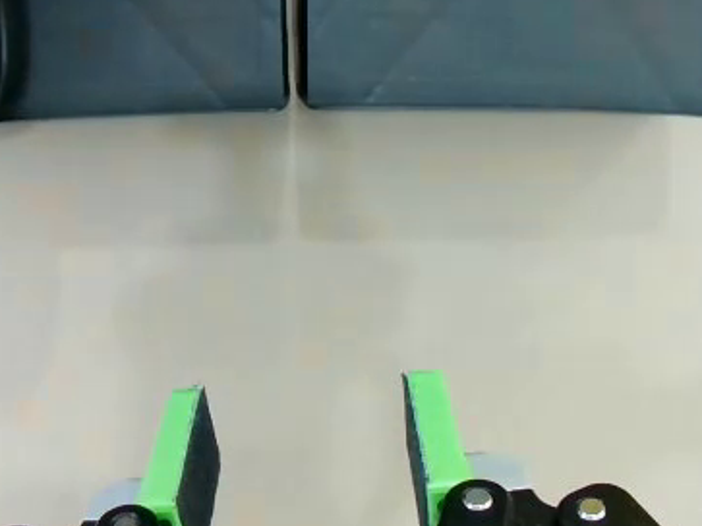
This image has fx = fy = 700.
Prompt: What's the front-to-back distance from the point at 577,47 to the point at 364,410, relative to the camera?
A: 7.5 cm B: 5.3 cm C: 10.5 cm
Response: A

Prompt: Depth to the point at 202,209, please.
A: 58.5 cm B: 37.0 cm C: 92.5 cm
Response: B

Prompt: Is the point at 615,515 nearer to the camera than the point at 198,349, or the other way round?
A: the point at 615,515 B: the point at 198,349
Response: A

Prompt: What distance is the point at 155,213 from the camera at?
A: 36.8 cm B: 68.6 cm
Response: A

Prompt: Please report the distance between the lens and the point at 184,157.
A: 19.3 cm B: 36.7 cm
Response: B

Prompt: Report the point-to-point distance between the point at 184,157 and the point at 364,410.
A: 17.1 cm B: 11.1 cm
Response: A

